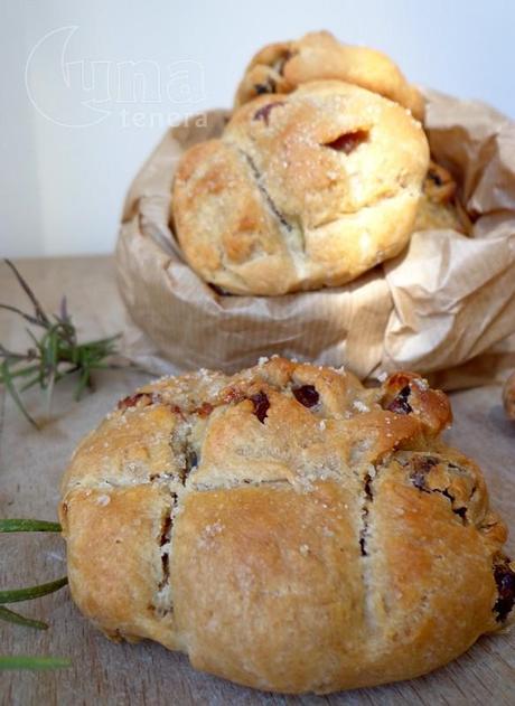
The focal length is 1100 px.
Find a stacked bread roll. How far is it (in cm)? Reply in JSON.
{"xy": [309, 173], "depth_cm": 33.8}
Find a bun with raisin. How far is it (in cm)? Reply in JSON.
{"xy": [286, 529], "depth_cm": 26.0}
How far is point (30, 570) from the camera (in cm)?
29.5
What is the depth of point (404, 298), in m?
0.353
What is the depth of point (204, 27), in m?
0.496
